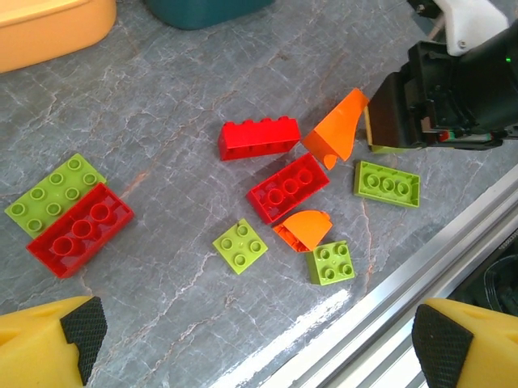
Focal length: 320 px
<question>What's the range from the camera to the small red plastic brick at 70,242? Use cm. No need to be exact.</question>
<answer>22 centimetres from the camera.</answer>
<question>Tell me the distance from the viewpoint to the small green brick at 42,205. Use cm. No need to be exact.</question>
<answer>23 centimetres, roughly.</answer>
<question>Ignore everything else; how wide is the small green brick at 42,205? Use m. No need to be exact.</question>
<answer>I'd estimate 0.03 metres.</answer>
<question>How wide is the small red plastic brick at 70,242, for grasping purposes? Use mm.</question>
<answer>34 millimetres</answer>
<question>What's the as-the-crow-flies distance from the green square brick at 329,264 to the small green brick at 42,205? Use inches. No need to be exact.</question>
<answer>They're about 9 inches apart.</answer>
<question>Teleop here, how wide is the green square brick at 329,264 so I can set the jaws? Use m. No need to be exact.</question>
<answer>0.04 metres, roughly.</answer>
